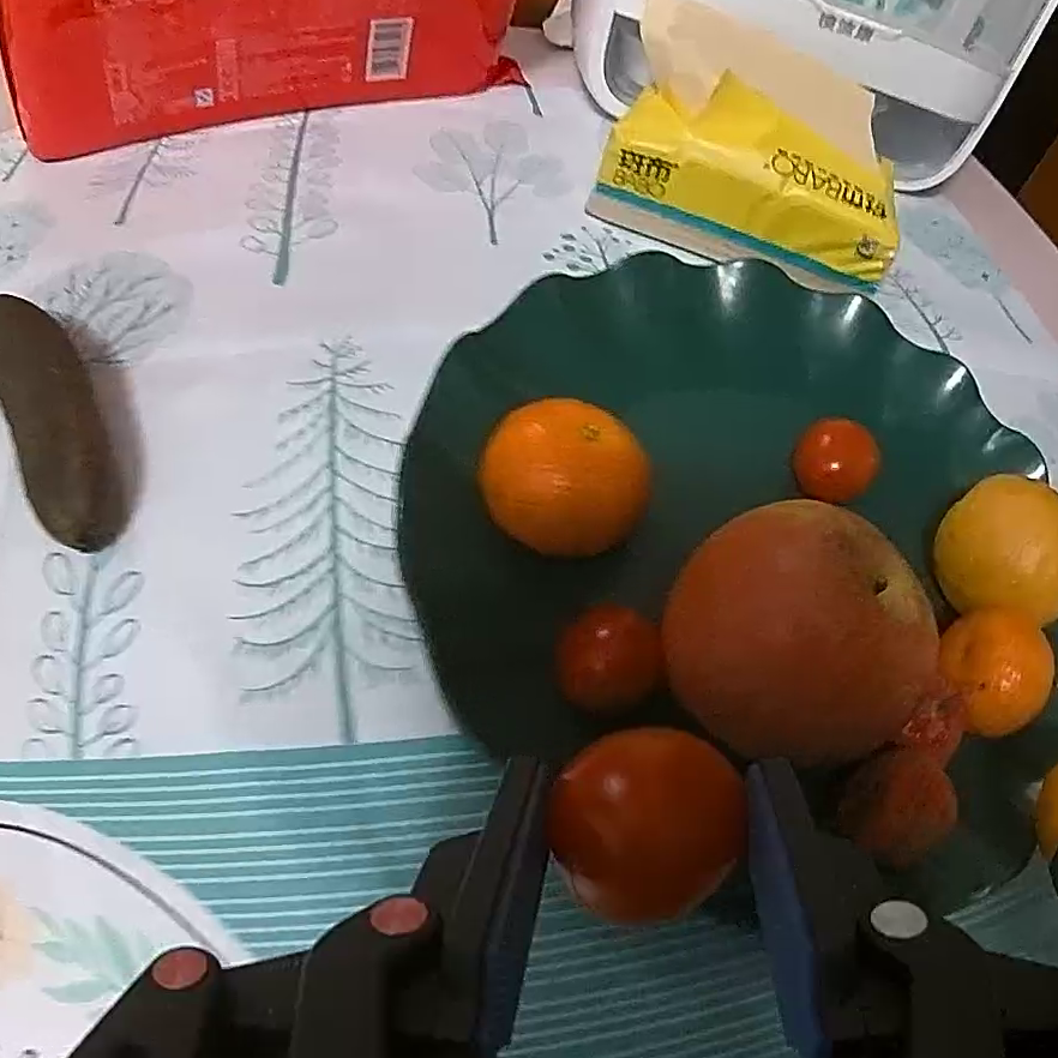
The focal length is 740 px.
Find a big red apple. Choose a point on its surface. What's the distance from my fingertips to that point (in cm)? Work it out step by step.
Where the fingertips would meet: pixel (635, 786), depth ≈ 13.1 cm
Big red apple: pixel (798, 621), depth ≈ 15.7 cm
Ahead = object depth - fingertip depth = 15.7 - 13.1 = 2.6 cm
Right of the fingertips ≈ 3.5 cm
Down from the fingertips ≈ -2.9 cm
Distance = sqrt(ahead^2 + right^2 + down^2) = sqrt(2.6^2 + 3.5^2 + (-2.9)^2) = 5.2 cm
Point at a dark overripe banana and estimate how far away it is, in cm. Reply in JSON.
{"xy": [60, 430], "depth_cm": 16.4}
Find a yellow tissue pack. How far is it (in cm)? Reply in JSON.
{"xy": [750, 178], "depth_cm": 26.9}
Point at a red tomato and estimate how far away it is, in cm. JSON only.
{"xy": [648, 822], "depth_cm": 10.9}
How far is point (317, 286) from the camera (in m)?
0.246
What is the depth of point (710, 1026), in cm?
16.4
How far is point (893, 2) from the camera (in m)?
0.284
